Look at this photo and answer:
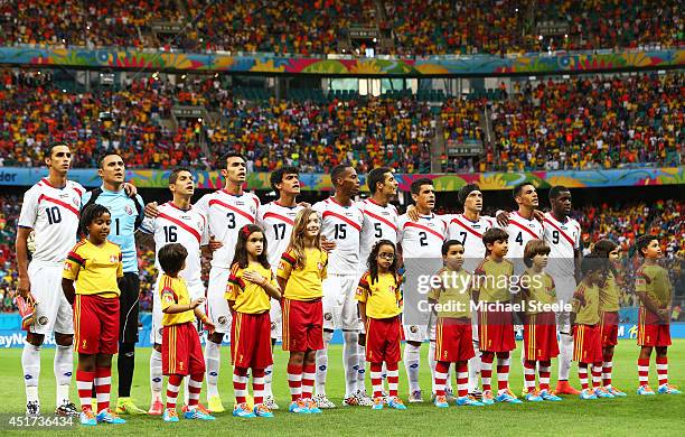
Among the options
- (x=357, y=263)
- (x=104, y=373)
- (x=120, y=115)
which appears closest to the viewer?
(x=104, y=373)

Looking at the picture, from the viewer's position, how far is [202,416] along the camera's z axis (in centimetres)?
1084

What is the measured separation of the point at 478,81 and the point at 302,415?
40417mm

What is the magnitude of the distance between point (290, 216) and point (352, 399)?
2.28 m

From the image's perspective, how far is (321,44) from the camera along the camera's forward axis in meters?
49.0

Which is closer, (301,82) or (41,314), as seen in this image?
(41,314)

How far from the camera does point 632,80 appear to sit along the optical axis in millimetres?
48031

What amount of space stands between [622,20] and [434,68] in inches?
363

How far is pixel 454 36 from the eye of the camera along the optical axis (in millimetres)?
49875

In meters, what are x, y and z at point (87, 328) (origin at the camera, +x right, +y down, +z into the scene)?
(-2.51, 1.08, 10.39)

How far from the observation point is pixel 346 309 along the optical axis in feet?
41.0

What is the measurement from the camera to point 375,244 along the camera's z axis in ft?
40.4

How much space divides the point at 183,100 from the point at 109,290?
122 feet

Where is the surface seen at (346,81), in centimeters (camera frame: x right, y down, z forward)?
(18, -644, 4956)

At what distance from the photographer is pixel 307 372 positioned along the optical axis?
1159 centimetres

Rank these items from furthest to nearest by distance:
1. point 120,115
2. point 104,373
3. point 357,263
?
point 120,115
point 357,263
point 104,373

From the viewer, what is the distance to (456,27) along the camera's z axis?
165ft

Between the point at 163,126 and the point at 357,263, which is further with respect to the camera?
the point at 163,126

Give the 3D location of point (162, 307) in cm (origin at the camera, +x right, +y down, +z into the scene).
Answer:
(-182, 90, 1068)

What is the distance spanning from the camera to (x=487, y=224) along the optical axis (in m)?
13.7

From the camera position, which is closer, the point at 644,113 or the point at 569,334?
the point at 569,334

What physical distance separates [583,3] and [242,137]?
18.1 m

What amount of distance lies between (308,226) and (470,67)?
37.7 meters
